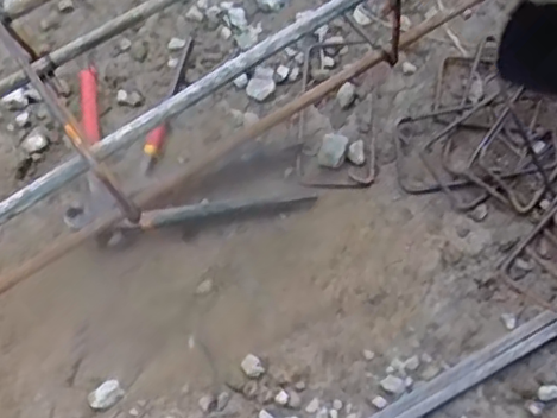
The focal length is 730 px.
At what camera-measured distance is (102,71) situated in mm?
745

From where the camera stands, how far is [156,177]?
686 mm

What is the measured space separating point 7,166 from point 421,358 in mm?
422

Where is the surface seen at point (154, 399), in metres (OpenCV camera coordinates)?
(-0.105, 0.163, 0.624)

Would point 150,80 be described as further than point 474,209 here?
Yes

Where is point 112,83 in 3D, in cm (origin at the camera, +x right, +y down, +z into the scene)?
(-16.3, -12.3, 73.6)

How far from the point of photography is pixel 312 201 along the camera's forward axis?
0.672m

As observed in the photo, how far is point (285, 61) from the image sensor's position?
0.728 metres

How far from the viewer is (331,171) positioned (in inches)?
26.68

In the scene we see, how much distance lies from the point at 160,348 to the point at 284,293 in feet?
0.386

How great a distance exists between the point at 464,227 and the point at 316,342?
0.560 ft

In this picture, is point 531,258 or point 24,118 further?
point 24,118

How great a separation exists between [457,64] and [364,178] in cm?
14.8

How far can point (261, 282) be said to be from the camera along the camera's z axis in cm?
64.6

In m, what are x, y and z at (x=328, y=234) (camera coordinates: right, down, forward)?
(0.046, 0.023, 0.659)

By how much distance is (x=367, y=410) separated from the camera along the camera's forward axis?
59.0cm

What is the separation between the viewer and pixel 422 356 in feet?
1.994

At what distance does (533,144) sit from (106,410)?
446 mm

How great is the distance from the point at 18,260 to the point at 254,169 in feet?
0.753

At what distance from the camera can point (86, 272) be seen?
669mm

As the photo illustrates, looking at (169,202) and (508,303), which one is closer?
(508,303)
